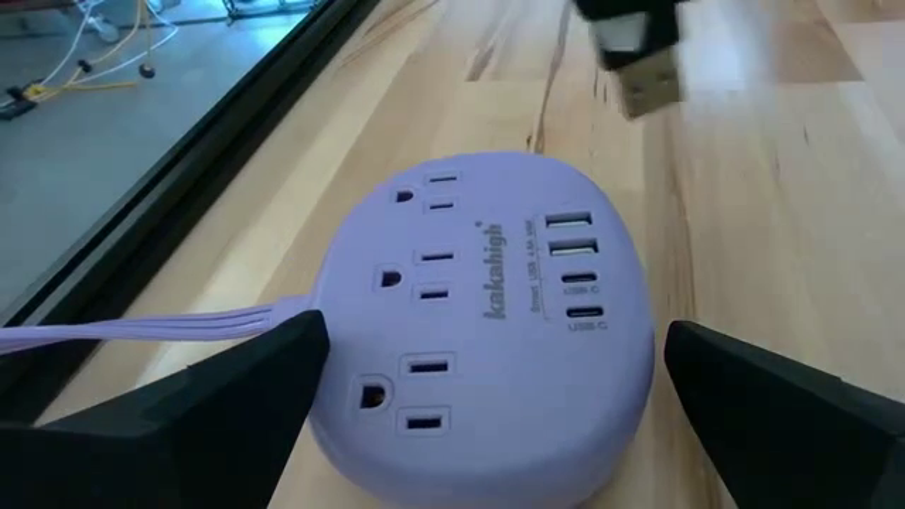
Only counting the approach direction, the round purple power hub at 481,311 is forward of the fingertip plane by one centimetre.
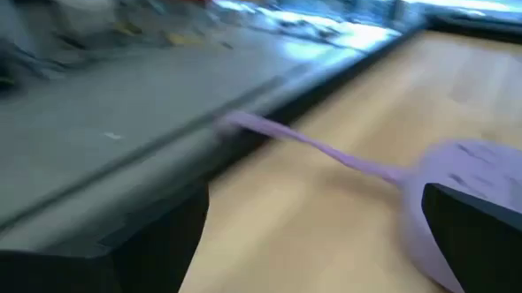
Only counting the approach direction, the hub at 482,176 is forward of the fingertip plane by seven centimetres.
